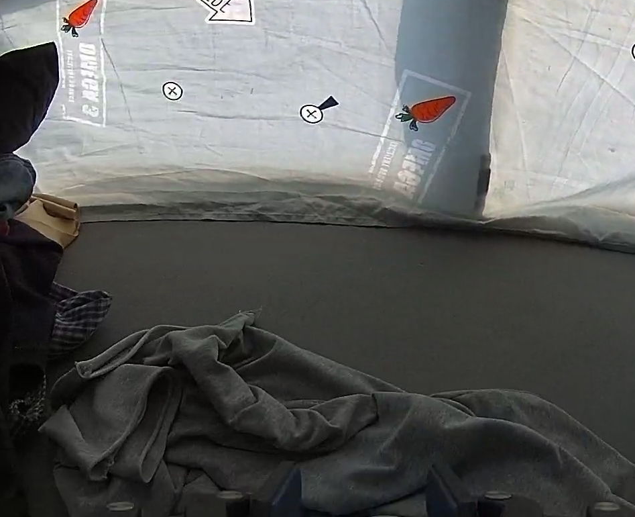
Measured from the camera, the crumpled grey garment at pixel (296, 411) is 42 centimetres away.
As the crow flies, the dark grey table at pixel (498, 304) to the crumpled grey garment at pixel (296, 411) is 26 centimetres.
The distance from the camera to the dark grey table at pixel (498, 304) is 54 centimetres.
From the lens, the point at (363, 340) is about 50 centimetres away.
Taking depth into account, the point at (447, 312) and the white printed sheet at pixel (296, 68) are 34 centimetres apart.
The white printed sheet at pixel (296, 68) has a depth from the camera of 59 centimetres.
